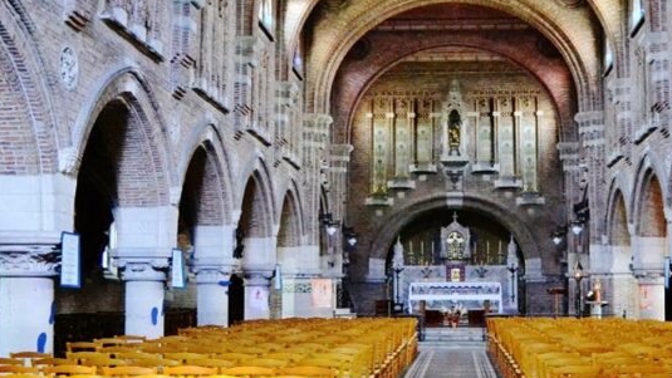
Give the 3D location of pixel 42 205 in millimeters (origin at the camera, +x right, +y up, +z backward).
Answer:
(-4113, -243, -12521)

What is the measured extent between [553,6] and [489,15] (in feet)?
16.4

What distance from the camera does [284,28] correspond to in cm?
2837

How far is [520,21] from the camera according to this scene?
36161mm

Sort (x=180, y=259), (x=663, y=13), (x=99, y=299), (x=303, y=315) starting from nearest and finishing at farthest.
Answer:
(x=180, y=259) < (x=663, y=13) < (x=99, y=299) < (x=303, y=315)

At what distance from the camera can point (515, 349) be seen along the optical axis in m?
13.7

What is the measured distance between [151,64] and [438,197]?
24.0 m

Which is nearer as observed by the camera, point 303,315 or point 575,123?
point 303,315

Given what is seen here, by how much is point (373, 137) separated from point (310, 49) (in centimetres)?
819

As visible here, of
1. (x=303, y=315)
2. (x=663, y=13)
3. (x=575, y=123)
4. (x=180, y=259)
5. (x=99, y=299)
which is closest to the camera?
(x=180, y=259)

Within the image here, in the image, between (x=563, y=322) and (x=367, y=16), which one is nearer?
(x=563, y=322)

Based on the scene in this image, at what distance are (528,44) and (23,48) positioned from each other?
28.2 m

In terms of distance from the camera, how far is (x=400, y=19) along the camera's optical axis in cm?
3666

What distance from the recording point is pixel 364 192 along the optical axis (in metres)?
39.9

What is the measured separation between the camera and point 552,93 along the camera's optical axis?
36989 mm

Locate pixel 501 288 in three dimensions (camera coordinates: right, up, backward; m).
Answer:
(7.57, -4.52, -38.39)

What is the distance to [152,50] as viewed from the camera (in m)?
16.6

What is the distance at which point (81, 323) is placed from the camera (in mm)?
23806

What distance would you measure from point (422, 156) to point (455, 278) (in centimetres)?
658

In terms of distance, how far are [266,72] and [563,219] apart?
57.6 feet

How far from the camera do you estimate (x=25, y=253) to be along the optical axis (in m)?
12.3

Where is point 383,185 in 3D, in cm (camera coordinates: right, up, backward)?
(224, 17, -3981)

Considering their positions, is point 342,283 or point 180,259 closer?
point 180,259
